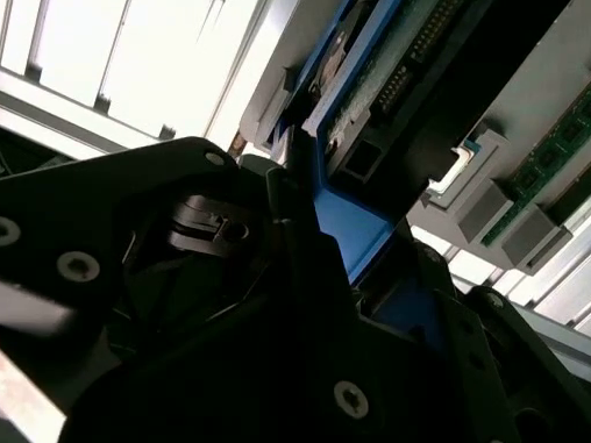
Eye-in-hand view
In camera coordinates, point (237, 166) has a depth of 4.6 inches.
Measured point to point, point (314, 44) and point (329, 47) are 1.3 inches apart.
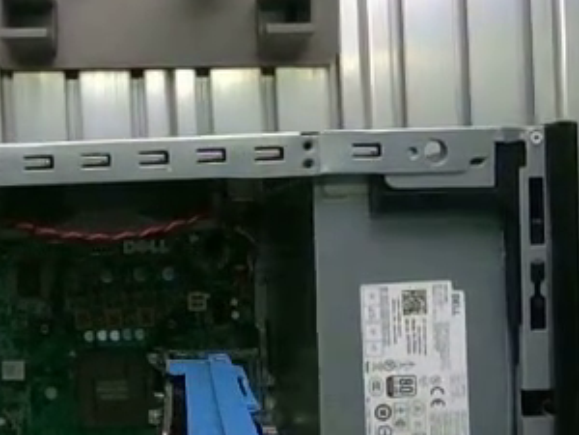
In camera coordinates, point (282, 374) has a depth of 15.9 inches.
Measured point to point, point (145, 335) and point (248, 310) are 2.4 inches apart.
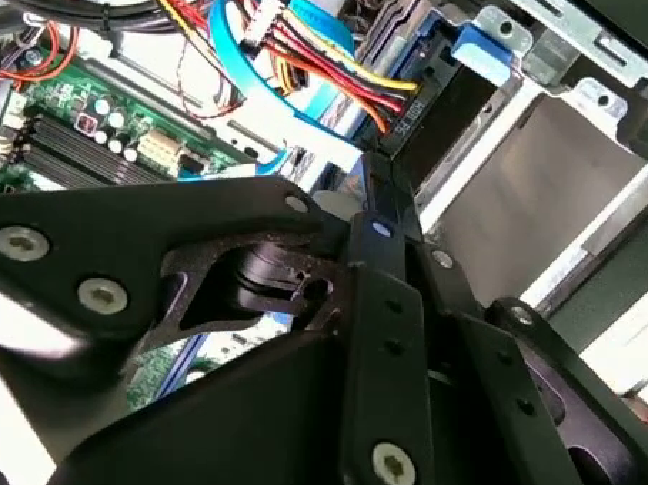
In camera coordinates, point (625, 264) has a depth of 6.5 inches.
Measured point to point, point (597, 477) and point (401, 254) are 2.1 inches apart.
